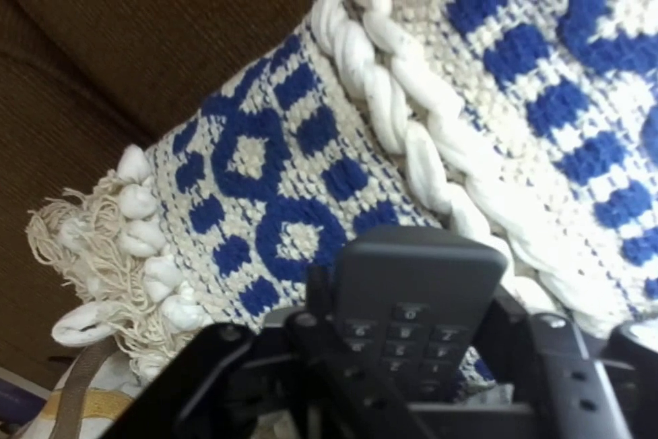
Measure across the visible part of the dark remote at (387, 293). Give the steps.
Real size ≈ 4.6 cm
Edge pixels: (335, 269), (473, 335)
Size in the image = sqrt((473 - 335)^2 + (335 - 269)^2) = 153 px
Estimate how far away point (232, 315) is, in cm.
22.9
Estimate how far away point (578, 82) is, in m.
0.16
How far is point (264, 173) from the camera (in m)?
0.21
